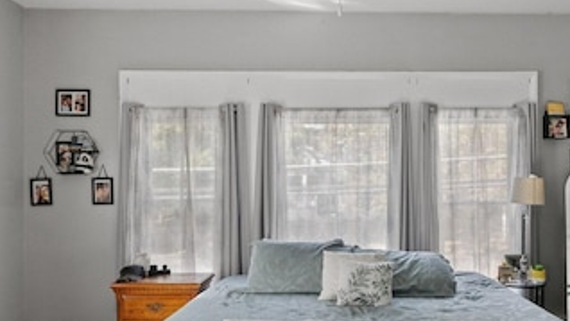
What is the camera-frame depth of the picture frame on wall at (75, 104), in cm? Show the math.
Edges: (54, 102), (91, 102)
Physical span across the line of sight ≈ 28.0 cm
Apparent span = 91 - 54 = 37 px
Focal length ≈ 590 px
Distance from the camera = focal length · physical span / apparent span = 590 · 28.0 / 37 = 446.5 cm
